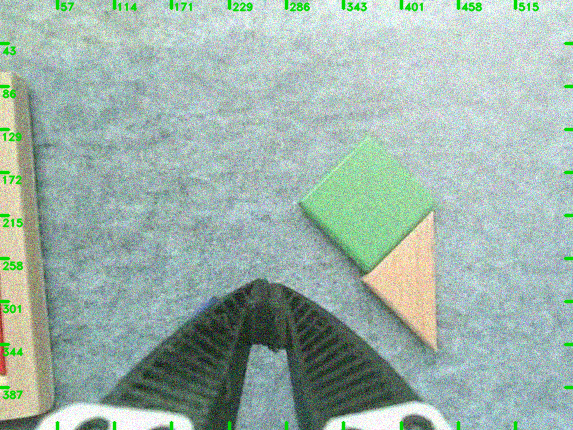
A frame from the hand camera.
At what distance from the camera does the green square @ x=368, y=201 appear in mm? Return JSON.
{"value_mm": 140}
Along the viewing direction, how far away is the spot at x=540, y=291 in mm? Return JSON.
{"value_mm": 147}
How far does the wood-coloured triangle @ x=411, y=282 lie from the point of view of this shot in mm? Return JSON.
{"value_mm": 138}
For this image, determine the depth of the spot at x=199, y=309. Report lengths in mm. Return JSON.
{"value_mm": 140}
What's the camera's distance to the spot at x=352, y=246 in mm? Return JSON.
{"value_mm": 139}
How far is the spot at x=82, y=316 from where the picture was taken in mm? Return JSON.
{"value_mm": 145}
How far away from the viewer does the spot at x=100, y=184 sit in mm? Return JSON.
{"value_mm": 149}
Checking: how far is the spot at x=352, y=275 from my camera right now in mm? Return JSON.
{"value_mm": 147}
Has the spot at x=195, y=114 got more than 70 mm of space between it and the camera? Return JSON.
{"value": true}
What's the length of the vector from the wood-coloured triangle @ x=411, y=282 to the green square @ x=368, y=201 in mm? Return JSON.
{"value_mm": 31}
